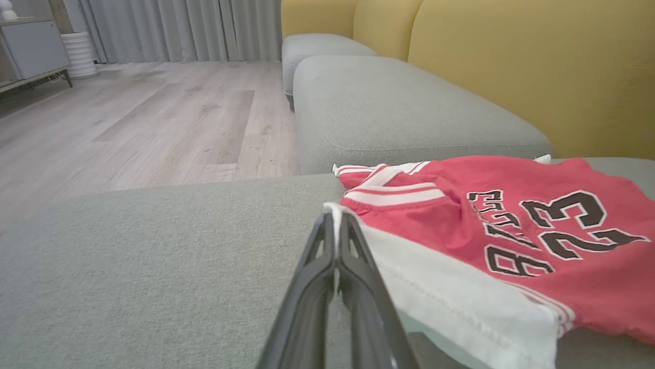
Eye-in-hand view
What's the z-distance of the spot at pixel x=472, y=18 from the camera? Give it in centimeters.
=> I'd estimate 98.7 centimeters.
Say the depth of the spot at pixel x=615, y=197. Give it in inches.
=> It's about 11.0 inches away.
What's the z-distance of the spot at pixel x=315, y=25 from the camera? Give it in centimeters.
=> It's 244.5 centimeters away.
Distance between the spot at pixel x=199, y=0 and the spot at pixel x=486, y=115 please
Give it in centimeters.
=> Looks like 322.7 centimeters.
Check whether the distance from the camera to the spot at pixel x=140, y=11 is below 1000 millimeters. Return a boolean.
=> false
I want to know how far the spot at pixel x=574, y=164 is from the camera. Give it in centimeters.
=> Looks like 37.7 centimeters.
